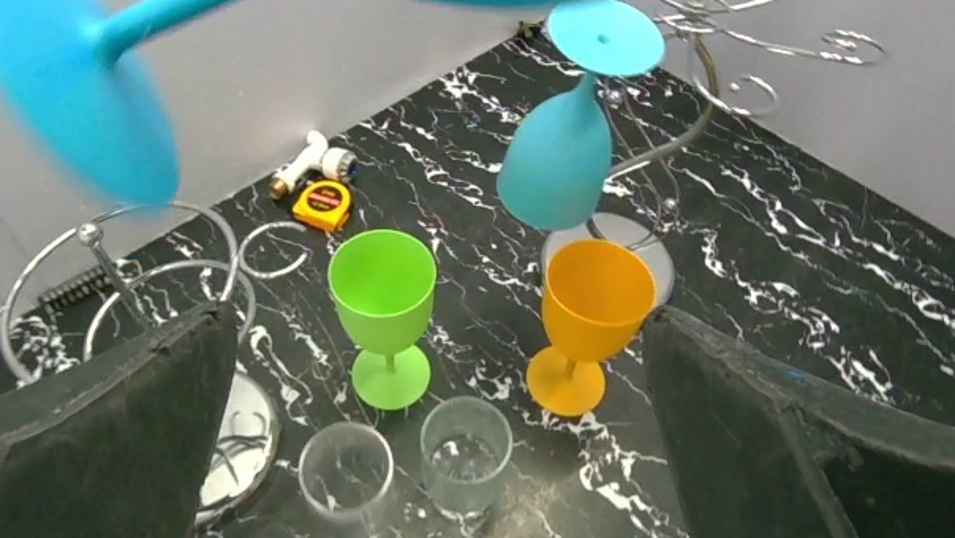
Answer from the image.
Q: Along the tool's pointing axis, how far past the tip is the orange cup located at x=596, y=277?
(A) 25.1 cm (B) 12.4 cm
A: A
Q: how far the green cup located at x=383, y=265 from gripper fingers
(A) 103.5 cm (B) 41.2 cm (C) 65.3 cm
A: B
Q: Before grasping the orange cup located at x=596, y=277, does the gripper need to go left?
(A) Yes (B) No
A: B
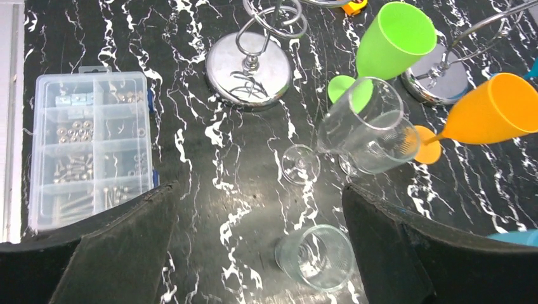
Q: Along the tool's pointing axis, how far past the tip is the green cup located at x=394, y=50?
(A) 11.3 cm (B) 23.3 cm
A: B
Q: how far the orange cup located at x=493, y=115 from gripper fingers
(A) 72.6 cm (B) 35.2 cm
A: B
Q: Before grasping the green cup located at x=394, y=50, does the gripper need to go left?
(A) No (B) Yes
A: A
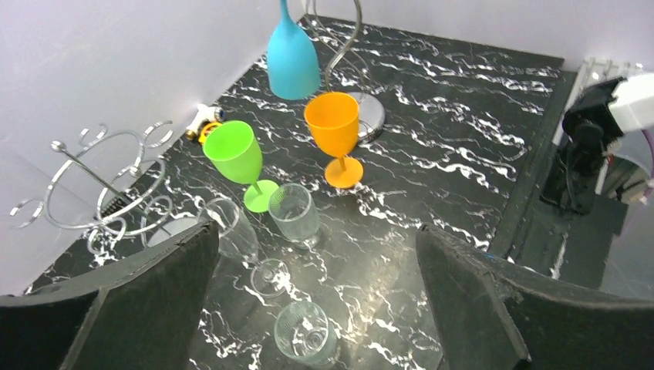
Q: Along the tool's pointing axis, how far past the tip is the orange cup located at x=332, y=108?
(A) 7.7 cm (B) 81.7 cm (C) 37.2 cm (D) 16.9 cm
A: C
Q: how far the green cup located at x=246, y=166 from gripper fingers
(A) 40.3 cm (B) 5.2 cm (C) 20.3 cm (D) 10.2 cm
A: A
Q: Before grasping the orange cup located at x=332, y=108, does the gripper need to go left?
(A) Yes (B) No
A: B
